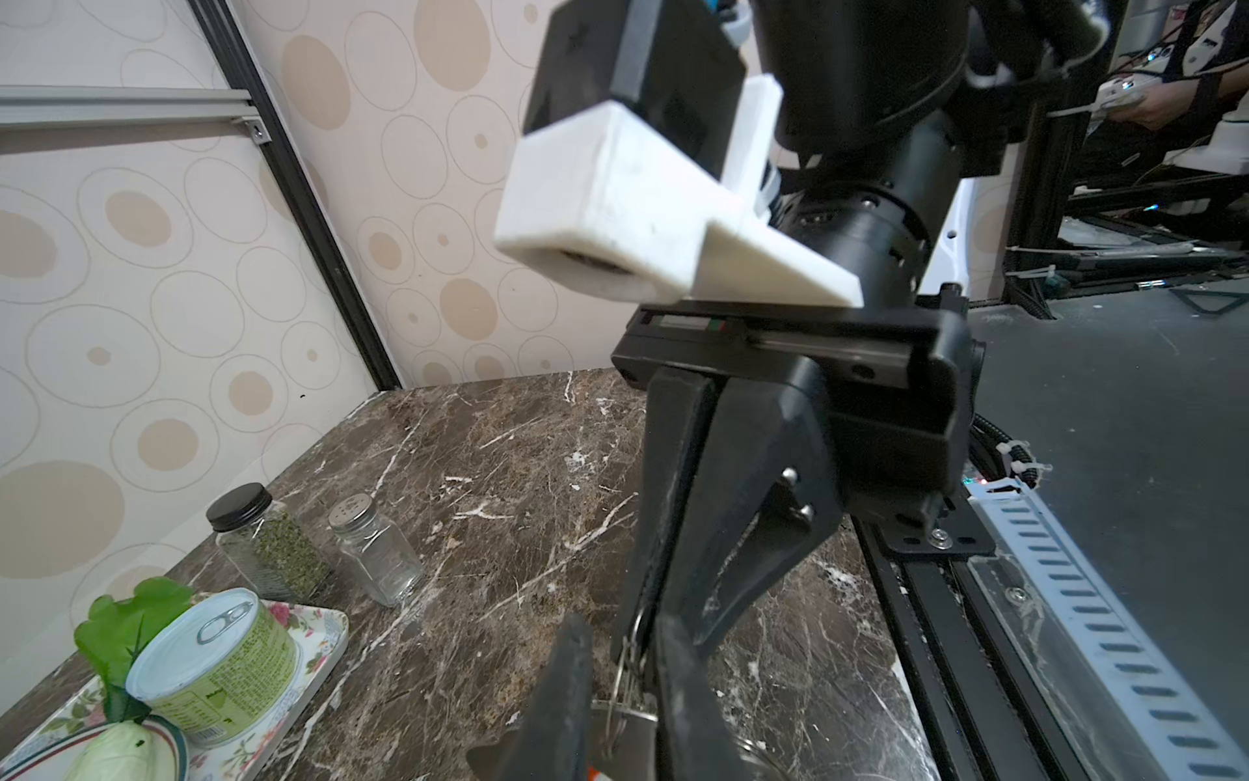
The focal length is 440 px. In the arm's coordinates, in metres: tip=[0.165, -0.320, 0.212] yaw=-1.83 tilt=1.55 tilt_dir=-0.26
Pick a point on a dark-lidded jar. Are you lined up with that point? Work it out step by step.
Dark-lidded jar: pixel (262, 541)
Going straight down, the gripper lands: below the picture
Gap right in the picture ≈ -0.328 m
Gap up in the picture ≈ 0.216 m
Picture right, in the arm's axes = (cos(yaw), sin(yaw)) = (cos(-1.83), sin(-1.83)) = (-0.256, -0.967)
Picture up, in the arm's axes = (-sin(yaw), cos(yaw)) = (0.967, -0.256)
Move = gap right × picture right + gap up × picture up = -0.328 × (-0.256, -0.967) + 0.216 × (0.967, -0.256) = (0.293, 0.262) m
Goal = tip + move = (0.165, -0.320) + (0.293, 0.262) = (0.458, -0.058) m
Distance to move = √(0.293² + 0.262²) = 0.393 m
Lined up (within 0.02 m)? 0.393 ≥ 0.02, so no
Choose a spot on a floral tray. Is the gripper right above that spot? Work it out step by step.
Floral tray: pixel (301, 625)
Going straight down, the gripper lands: below the picture
Gap right in the picture ≈ -0.314 m
Gap up in the picture ≈ 0.189 m
Picture right, in the arm's axes = (cos(yaw), sin(yaw)) = (cos(-1.83), sin(-1.83)) = (-0.256, -0.967)
Picture up, in the arm's axes = (-sin(yaw), cos(yaw)) = (0.967, -0.256)
Move = gap right × picture right + gap up × picture up = -0.314 × (-0.256, -0.967) + 0.189 × (0.967, -0.256) = (0.263, 0.255) m
Goal = tip + move = (0.165, -0.320) + (0.263, 0.255) = (0.428, -0.065) m
Distance to move = √(0.263² + 0.255²) = 0.366 m
Lined up (within 0.02 m)? 0.366 ≥ 0.02, so no
